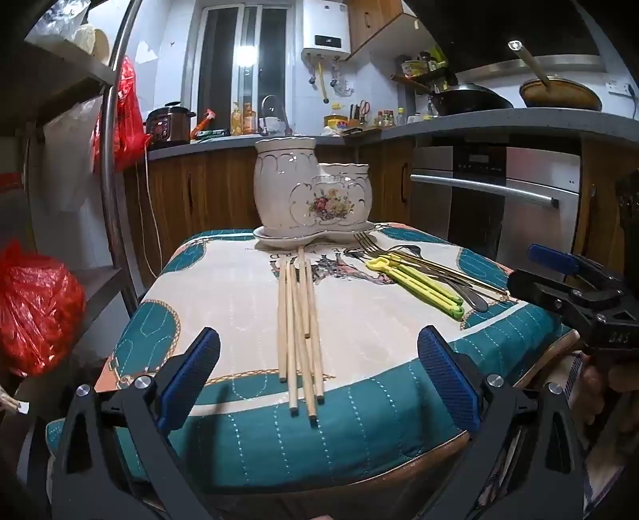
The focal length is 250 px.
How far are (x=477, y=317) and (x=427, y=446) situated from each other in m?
0.115

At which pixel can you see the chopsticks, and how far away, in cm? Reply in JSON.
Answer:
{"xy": [300, 332], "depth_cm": 16.3}

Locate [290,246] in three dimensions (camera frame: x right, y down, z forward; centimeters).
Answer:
(-3.5, -2.2, 33.6)

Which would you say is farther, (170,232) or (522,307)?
(170,232)

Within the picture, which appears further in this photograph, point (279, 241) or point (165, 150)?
point (165, 150)

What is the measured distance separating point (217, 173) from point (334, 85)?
1164 mm

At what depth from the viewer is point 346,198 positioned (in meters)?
0.329

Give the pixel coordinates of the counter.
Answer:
(532,120)

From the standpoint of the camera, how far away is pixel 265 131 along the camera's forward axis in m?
1.303

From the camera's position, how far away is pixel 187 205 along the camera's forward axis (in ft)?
3.454

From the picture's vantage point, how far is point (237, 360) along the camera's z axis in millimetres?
135

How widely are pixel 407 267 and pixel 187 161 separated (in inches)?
44.15

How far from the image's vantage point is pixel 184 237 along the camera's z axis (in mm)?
1102

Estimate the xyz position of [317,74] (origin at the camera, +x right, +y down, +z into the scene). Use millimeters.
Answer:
(9, -1385, 1426)

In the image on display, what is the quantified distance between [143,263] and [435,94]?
1555 millimetres

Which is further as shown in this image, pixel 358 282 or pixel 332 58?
pixel 332 58

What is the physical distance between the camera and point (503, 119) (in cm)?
35.4

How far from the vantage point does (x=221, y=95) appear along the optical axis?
1.448 metres

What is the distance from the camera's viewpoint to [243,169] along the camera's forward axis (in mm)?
1074
